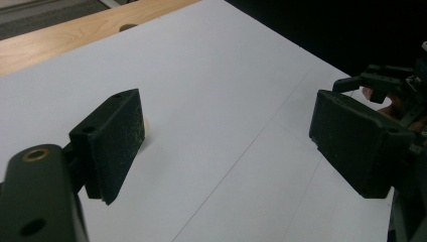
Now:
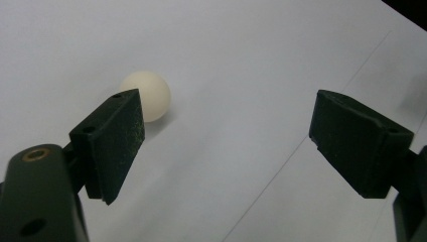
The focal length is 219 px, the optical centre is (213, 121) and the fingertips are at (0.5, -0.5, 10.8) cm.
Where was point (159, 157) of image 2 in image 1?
[143, 169]
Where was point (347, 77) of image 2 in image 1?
[279, 104]
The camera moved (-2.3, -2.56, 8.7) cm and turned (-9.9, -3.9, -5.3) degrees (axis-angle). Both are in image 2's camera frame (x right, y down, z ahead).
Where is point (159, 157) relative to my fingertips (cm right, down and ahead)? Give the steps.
Match in image 1: (143, 169)
Lens distortion: small
Without the rotation = (143, 169) rotated by (9.9, 3.9, 5.3) degrees = (158, 124)
Shift in y = 124 - 157 = -33 px
Pixels from centre = 124 - 121 = 3 px
Depth = (focal length * move down - pixels from centre * move ahead) / shift = (219 * (-2.56) - 3 * 8.7) / (-33) = (-560.64 - 26.1) / (-33) = -586.74 / (-33) = 17.8 cm
Right of the camera = (x - centre x) * depth / focal length = (159 - 213) * 17.8 / 219 = -4.4 cm
Down from the camera = (y - centre y) * depth / focal length = (157 - 121) * 17.8 / 219 = 2.9 cm
Offset = (right, down, depth) - fingertips = (-4.4, 2.9, 17.8) - (0.5, -0.5, 10.8) = (-4.9, 3.4, 7.0) cm
Between the fingers? no
